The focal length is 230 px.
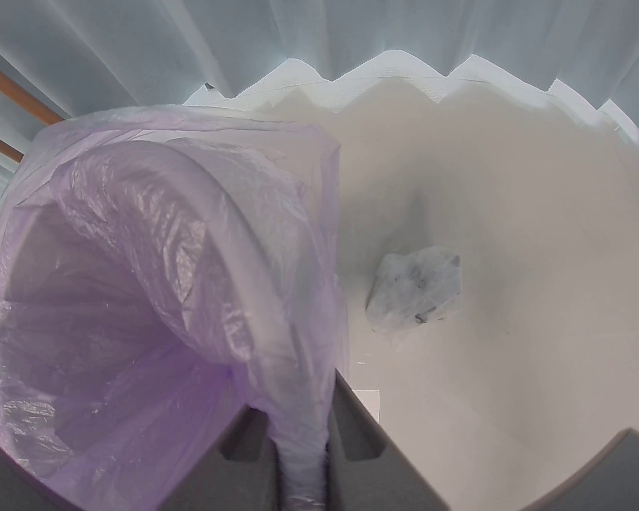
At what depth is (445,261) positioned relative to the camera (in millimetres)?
197

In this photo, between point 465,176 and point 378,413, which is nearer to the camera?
point 378,413

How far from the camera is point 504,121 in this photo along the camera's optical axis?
0.322 meters

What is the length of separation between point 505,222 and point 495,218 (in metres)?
0.016

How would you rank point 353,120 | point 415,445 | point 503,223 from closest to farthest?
point 415,445 → point 503,223 → point 353,120

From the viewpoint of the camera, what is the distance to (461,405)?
22.8 centimetres

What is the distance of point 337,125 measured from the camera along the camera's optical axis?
36.8 centimetres

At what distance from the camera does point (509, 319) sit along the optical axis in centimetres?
24.5

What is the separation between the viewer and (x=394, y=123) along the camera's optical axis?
0.354 metres

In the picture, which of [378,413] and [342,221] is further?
[342,221]

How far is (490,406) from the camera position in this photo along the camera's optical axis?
22.0 cm

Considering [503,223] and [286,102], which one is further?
[286,102]

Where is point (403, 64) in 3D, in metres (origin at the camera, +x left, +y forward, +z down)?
(-0.182, 0.394, -0.395)

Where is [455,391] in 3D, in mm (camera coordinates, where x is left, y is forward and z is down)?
(-162, 235, 160)

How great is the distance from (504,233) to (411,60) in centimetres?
40.1

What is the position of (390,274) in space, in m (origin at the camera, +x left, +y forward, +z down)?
(-0.078, 0.254, 0.021)

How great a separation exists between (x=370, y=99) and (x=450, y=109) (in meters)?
0.145

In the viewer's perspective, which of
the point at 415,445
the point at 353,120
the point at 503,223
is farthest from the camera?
the point at 353,120

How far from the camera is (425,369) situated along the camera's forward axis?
0.815 ft

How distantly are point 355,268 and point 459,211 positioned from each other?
165mm

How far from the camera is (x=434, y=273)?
0.666 feet

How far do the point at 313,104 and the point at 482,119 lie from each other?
1.008ft

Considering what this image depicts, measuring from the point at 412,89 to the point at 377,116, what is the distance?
108 mm
